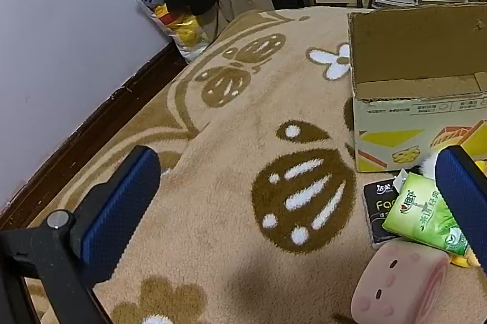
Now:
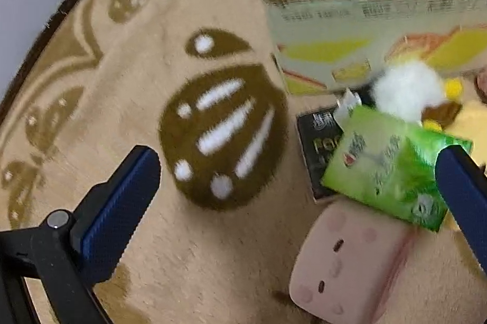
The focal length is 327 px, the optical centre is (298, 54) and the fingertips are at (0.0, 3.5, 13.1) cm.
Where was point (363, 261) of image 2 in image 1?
[409, 275]
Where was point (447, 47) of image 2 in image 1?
[475, 136]
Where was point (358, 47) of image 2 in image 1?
[412, 136]
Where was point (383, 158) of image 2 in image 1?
[427, 206]
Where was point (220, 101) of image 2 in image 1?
[304, 173]
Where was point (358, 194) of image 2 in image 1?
[408, 231]
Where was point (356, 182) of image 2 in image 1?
[407, 223]
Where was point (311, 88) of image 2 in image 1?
[376, 168]
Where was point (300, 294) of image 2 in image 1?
[360, 304]
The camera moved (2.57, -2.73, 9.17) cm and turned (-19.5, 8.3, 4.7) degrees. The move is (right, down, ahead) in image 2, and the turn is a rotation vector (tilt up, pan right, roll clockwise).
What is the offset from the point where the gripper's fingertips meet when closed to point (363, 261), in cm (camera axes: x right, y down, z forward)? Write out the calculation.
In image 1: (409, 275)
Lens distortion: too large to triangulate
Depth: about 13.8 cm
Right of the camera: about 3.3 cm
Down from the camera: about 10.5 cm
From the fingertips = (right, down, depth) - fingertips = (3.3, 10.5, 13.8) - (0.0, 3.5, 13.1) = (3.3, 7.0, 0.7) cm
Between the fingers? no
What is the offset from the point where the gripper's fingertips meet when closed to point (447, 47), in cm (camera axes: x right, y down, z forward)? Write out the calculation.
In image 1: (475, 136)
Lens distortion: too large to triangulate
Depth: about 21.2 cm
Right of the camera: about 10.5 cm
Down from the camera: about -0.5 cm
From the fingertips = (right, down, depth) - fingertips = (10.5, -0.5, 21.2) - (0.0, 3.5, 13.1) = (10.5, -4.0, 8.1) cm
Between the fingers? no
